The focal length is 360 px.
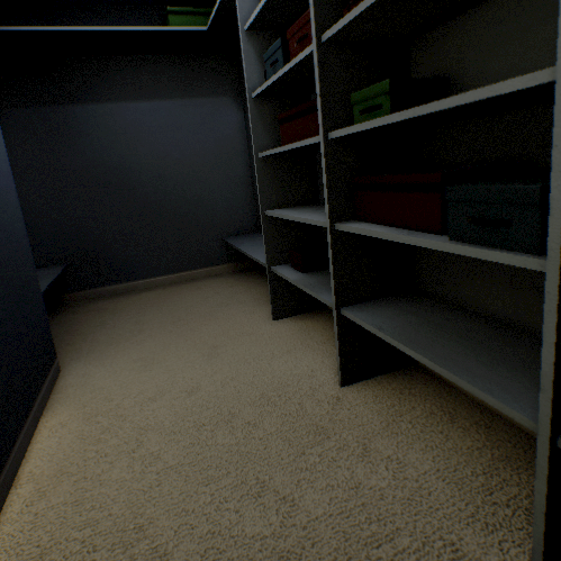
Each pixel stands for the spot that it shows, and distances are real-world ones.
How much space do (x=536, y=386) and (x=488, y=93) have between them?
1.99 feet

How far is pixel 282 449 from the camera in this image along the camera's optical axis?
1144mm

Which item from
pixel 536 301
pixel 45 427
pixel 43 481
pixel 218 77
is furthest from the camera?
pixel 218 77

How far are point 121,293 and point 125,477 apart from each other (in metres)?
2.04

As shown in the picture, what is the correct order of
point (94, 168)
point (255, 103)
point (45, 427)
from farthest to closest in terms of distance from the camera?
1. point (94, 168)
2. point (255, 103)
3. point (45, 427)

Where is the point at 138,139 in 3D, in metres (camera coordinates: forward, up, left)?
(2.66, 1.11, 1.12)

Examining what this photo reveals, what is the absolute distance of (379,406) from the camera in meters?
1.30

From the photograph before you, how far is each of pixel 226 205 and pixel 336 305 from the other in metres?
1.99

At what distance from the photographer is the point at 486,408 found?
1254 millimetres

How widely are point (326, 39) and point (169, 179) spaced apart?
206 cm

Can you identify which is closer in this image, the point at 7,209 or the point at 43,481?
the point at 43,481

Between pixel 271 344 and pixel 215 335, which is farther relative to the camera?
pixel 215 335

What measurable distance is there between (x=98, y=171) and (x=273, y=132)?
5.21 feet

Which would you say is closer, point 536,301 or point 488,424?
point 536,301

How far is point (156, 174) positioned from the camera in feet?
9.11

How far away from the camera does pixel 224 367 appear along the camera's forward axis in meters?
1.63

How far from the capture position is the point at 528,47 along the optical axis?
0.87 metres

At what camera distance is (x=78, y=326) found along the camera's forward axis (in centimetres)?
226

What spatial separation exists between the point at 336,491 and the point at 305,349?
30.4 inches

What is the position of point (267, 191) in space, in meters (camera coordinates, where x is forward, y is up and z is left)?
(1.88, 0.48, 0.08)

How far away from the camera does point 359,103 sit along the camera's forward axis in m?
1.05

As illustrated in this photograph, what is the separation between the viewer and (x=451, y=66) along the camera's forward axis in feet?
3.50

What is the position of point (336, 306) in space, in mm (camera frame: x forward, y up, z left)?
(1328, -87, -196)
